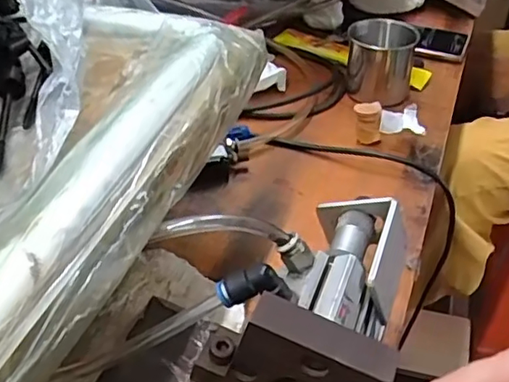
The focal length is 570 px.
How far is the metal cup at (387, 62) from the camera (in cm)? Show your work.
Opposite edges: (383, 18), (383, 107)
Physical size ≈ 9.7 cm
Size in pixels = 107 - 18 = 89 px
Distance = focal length × physical size / size in pixels = 570 × 9.7 / 89 = 62.1 cm
